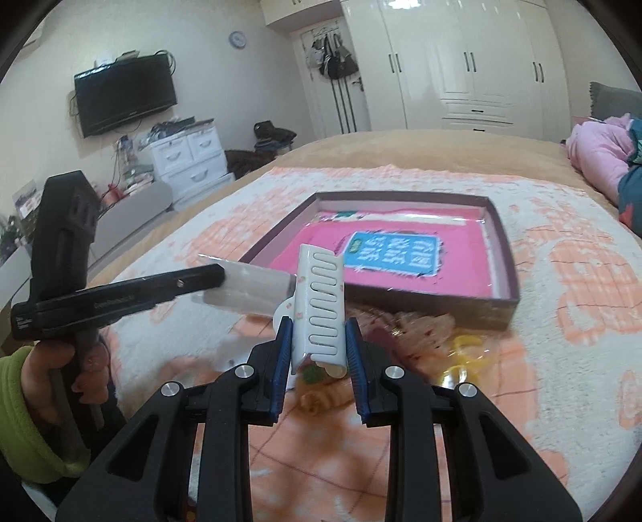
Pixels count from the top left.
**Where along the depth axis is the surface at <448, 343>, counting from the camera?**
Looks like 0.173 metres.

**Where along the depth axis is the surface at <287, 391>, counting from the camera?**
Looks like 0.174 metres.

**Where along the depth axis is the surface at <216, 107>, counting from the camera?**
Looks like 1.779 metres.

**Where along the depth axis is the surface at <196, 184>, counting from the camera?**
Looks like 1.424 metres.

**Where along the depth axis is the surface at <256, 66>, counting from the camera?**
Looks like 2.032 metres.

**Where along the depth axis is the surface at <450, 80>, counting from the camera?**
Looks like 1.679 metres.

